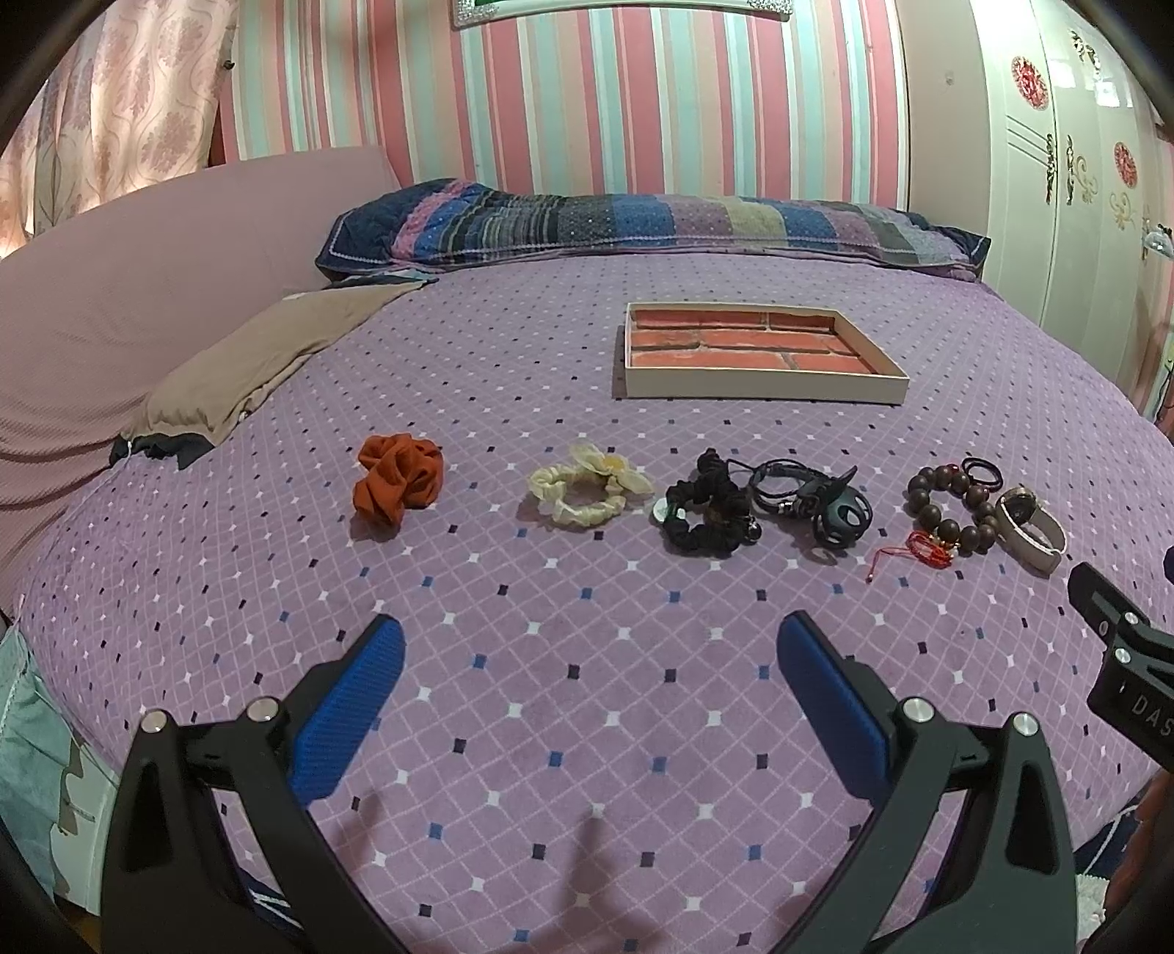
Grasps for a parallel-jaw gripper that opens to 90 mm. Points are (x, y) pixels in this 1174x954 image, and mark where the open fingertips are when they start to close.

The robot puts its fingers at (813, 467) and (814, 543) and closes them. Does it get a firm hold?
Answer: No

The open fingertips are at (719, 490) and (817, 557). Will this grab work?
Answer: No

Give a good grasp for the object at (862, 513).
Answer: [[773, 485], [870, 549]]

